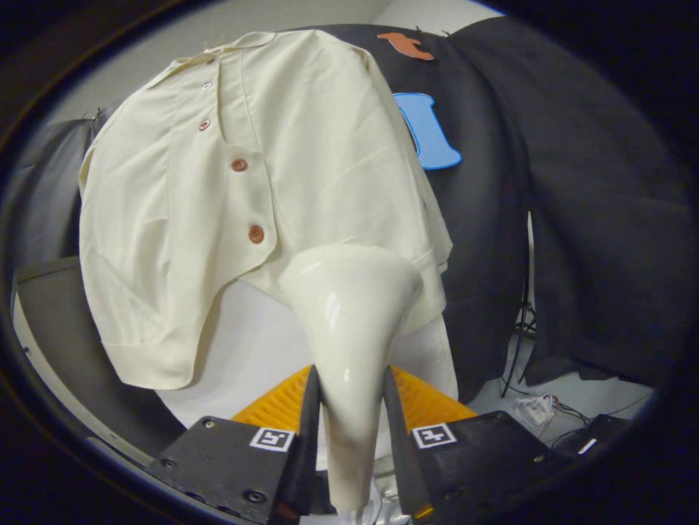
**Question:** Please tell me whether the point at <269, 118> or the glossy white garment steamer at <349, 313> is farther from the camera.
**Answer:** the point at <269, 118>

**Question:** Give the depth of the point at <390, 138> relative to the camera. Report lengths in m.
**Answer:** 0.207m

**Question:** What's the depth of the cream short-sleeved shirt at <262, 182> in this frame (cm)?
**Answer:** 19.2cm

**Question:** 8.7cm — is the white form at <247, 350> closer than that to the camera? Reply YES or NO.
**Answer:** NO

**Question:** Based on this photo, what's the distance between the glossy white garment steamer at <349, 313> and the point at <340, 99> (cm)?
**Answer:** 24.1cm

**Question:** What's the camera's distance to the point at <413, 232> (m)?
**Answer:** 0.206m

